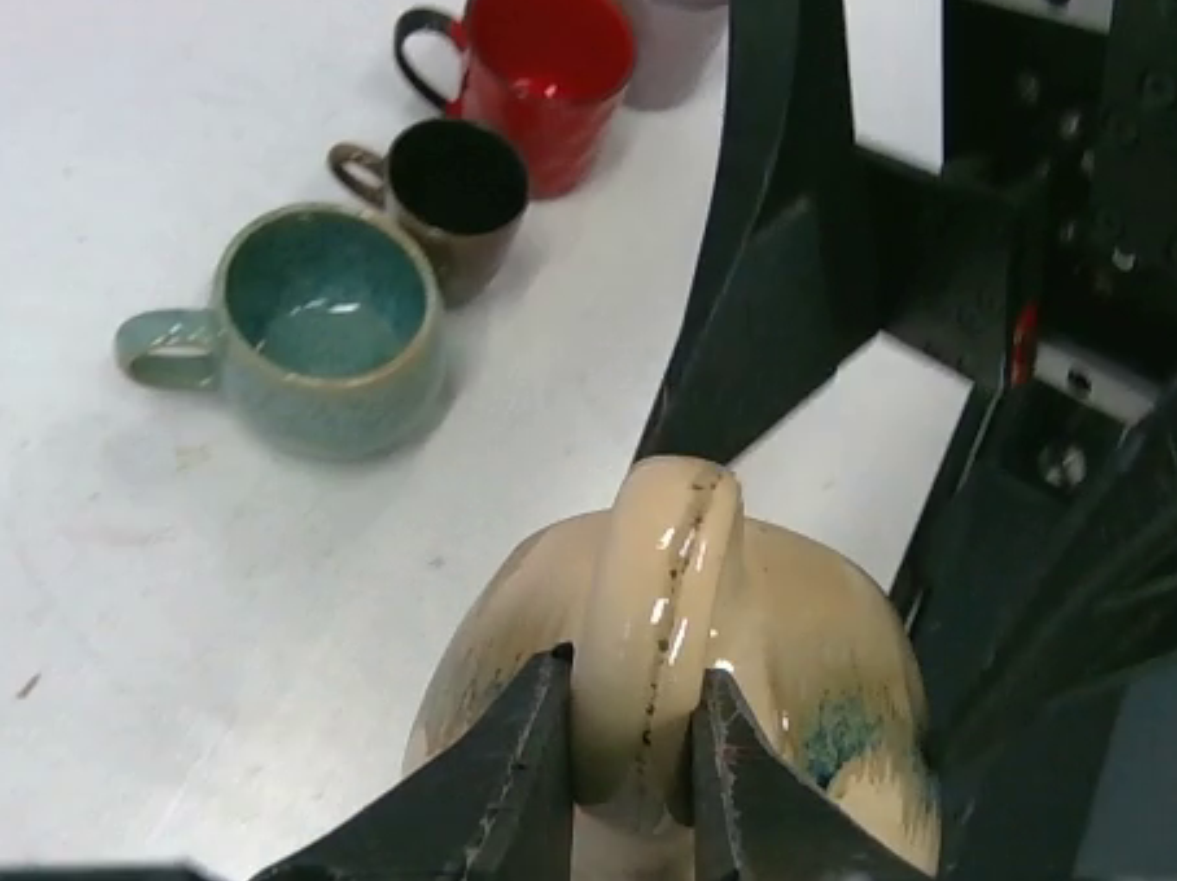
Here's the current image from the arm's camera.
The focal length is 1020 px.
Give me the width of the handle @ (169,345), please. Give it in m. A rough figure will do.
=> 0.04 m
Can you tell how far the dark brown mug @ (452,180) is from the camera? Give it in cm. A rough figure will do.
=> 50 cm
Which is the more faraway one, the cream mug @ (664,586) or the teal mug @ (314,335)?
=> The teal mug
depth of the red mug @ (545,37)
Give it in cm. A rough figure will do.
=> 55 cm
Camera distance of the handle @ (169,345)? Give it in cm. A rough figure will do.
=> 43 cm
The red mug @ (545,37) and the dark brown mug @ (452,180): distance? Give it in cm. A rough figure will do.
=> 12 cm
